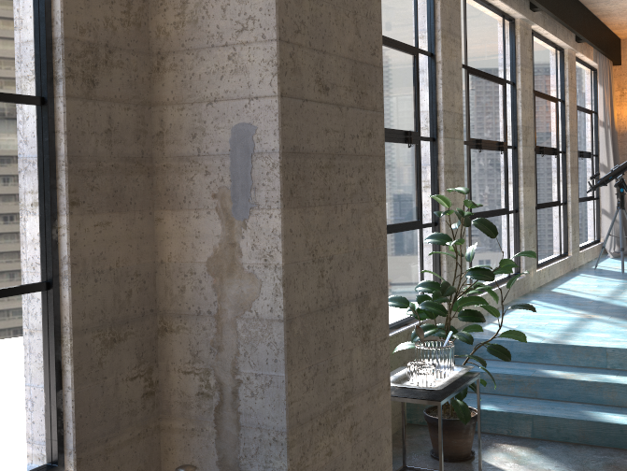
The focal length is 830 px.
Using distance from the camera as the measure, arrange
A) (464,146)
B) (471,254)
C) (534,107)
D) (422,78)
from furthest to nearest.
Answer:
(534,107) → (464,146) → (422,78) → (471,254)

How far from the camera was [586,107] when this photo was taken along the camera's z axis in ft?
37.0

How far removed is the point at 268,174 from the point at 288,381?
2.45 ft

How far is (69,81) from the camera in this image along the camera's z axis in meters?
2.83

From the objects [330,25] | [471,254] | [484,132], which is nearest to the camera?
[330,25]

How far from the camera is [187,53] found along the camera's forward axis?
10.2 feet

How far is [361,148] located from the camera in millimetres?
3511

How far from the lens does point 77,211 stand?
287 cm

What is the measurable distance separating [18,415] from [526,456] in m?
3.03

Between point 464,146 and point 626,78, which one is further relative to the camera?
point 626,78

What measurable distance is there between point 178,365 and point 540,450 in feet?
8.41

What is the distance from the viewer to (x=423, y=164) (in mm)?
5903

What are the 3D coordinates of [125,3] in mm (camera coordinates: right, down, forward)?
(-697, -862, 3062)

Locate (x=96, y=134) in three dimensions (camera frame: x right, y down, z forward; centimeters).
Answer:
(-77, -36, 294)

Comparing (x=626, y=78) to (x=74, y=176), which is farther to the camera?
(x=626, y=78)

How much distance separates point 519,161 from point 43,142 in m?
6.00

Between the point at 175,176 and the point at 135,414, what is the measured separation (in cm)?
90

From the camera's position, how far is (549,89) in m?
9.35

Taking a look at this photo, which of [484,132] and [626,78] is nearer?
[484,132]

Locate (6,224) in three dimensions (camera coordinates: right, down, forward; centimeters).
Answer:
(-99, -4, 270)

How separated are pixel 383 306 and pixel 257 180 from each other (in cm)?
103

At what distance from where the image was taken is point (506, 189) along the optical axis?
7764mm

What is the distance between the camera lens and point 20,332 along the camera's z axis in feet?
9.06
